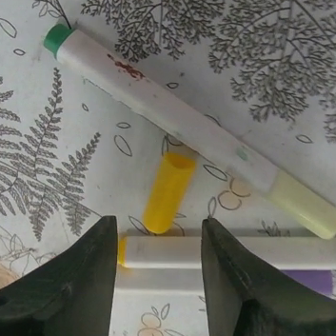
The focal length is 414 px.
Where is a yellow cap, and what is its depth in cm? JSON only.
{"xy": [169, 192], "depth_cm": 15.6}
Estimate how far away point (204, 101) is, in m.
0.15
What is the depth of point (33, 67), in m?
0.15
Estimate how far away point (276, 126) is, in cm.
14.6
